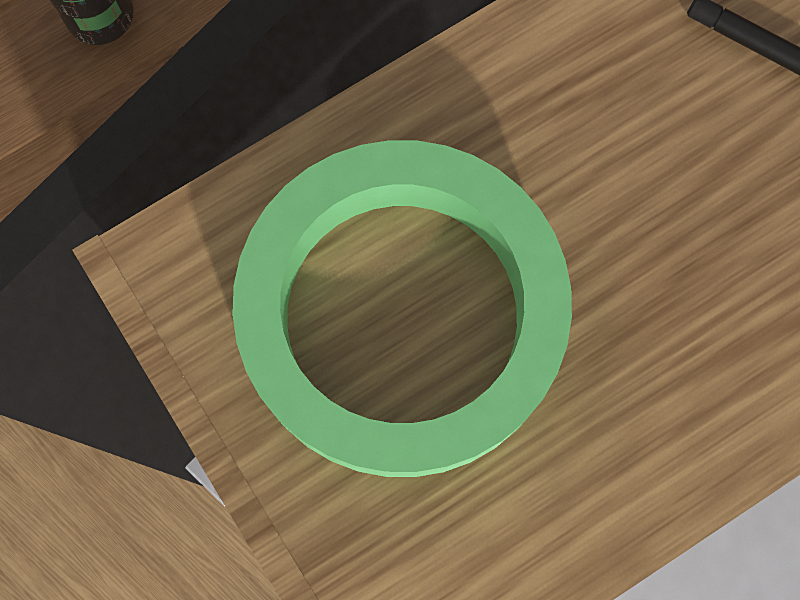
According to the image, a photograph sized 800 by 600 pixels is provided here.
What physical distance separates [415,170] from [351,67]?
8.84 inches

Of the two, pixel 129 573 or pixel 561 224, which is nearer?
pixel 561 224

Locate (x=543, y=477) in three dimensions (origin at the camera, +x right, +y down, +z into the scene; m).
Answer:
(0.046, 0.057, 0.384)

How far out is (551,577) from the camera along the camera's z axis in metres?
0.38

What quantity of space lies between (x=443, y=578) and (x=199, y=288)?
0.405 ft

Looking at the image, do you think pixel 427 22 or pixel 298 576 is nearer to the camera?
pixel 298 576

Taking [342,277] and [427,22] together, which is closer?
[342,277]

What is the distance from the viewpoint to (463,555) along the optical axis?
37.9 cm

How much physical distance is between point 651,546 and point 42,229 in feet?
0.83

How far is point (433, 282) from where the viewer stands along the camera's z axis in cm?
39.8

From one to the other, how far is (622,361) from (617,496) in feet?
0.14

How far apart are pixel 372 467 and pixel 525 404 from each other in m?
0.05

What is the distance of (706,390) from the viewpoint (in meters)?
0.39

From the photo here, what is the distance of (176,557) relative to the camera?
1.57 metres

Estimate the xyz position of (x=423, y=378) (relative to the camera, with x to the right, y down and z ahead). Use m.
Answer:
(0.008, 0.026, 0.391)

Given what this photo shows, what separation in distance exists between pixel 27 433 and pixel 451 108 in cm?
131.9

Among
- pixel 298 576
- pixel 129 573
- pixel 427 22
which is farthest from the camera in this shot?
pixel 129 573

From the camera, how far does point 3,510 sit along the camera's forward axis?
1578 millimetres

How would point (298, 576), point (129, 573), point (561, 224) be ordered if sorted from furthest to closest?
1. point (129, 573)
2. point (561, 224)
3. point (298, 576)

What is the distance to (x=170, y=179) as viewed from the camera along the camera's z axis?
509mm

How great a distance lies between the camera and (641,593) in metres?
0.97

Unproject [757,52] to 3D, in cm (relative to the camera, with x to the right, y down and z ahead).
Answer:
(12.3, -8.5, 41.1)

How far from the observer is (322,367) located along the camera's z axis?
39.2 cm
